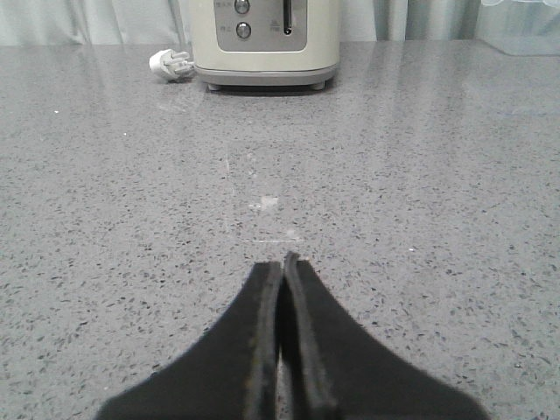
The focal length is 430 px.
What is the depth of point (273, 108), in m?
0.402
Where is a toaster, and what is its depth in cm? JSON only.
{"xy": [249, 43], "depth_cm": 39.8}
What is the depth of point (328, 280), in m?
0.200
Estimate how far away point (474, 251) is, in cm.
21.5
